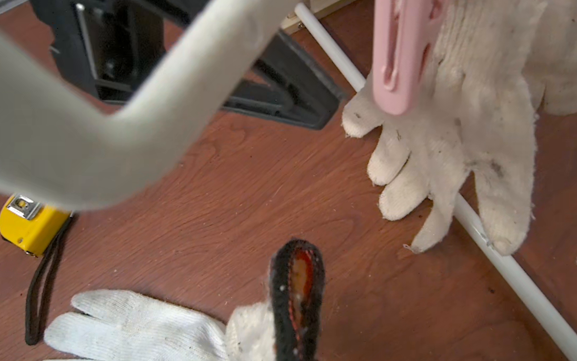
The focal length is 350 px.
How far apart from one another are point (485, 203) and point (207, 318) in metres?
0.211

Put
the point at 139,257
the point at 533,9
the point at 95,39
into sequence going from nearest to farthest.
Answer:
1. the point at 95,39
2. the point at 533,9
3. the point at 139,257

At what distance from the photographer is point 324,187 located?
314 mm

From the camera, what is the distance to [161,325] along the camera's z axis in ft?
0.909

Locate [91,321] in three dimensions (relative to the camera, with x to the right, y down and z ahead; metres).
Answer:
(-0.158, 0.106, 0.291)

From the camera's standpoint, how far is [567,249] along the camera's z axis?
0.263 metres

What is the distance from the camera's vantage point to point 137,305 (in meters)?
0.288

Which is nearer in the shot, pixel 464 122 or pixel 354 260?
pixel 464 122

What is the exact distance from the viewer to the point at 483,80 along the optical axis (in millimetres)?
154

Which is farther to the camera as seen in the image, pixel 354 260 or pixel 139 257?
pixel 139 257

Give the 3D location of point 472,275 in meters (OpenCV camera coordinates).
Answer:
(0.141, 0.068, 0.265)

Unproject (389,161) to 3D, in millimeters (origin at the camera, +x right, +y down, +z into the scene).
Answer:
(82, -14, 284)

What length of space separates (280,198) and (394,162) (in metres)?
0.102

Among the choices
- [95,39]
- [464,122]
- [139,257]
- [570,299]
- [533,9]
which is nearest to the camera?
[95,39]

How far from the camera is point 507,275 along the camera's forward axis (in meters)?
0.249

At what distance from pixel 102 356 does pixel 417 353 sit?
0.784 feet

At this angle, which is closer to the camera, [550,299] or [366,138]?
[550,299]

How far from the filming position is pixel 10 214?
0.330m

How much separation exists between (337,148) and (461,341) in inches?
6.92

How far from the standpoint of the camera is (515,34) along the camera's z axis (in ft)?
0.457

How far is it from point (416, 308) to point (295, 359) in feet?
0.679

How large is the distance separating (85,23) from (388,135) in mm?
216

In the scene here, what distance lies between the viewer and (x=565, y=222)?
270 millimetres
